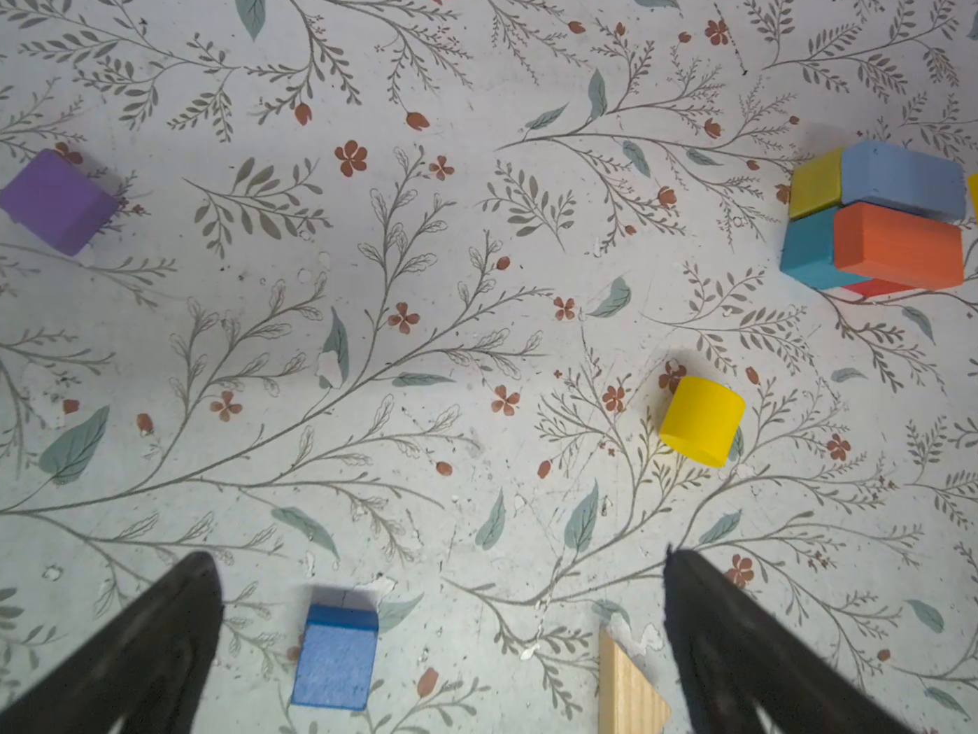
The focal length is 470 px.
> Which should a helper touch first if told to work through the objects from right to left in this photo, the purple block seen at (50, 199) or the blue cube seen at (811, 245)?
the blue cube
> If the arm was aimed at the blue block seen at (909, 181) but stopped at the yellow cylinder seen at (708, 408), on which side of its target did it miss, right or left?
left
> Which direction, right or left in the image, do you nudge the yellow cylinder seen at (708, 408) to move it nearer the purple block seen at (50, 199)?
left
